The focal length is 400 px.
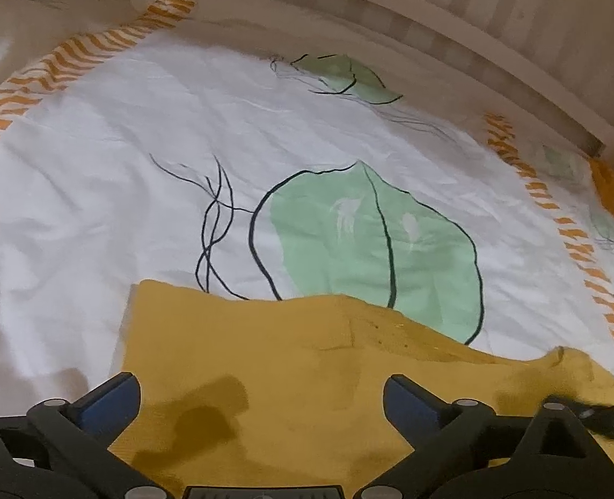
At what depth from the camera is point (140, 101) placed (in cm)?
39.3

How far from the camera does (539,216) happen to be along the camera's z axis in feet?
1.876

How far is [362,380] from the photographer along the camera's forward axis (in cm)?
23.2

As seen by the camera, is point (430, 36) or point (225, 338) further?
point (430, 36)

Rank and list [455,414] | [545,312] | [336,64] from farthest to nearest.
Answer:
1. [336,64]
2. [545,312]
3. [455,414]

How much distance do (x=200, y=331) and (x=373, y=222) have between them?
0.721 ft

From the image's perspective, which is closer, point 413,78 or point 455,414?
point 455,414

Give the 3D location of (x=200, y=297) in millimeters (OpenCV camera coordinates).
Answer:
(-64, 29, 234)

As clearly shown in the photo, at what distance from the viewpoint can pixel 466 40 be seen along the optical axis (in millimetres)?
848

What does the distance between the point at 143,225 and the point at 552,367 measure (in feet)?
1.177

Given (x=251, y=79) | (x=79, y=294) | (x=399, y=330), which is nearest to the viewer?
(x=79, y=294)

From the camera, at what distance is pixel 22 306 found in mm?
180

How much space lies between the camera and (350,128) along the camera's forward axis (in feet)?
1.732

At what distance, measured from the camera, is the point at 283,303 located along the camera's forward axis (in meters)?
0.260

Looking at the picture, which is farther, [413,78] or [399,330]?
[413,78]

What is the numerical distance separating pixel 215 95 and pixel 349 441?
0.424m

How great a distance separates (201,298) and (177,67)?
40.9 cm

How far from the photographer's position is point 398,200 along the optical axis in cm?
42.5

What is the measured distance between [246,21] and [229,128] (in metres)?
0.509

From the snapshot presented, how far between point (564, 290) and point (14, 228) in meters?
0.561

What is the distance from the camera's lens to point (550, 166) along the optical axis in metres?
0.840

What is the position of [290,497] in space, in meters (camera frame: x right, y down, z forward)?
(-0.002, 0.042, 0.058)

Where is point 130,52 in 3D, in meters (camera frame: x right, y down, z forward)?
(-0.249, -0.297, 0.495)
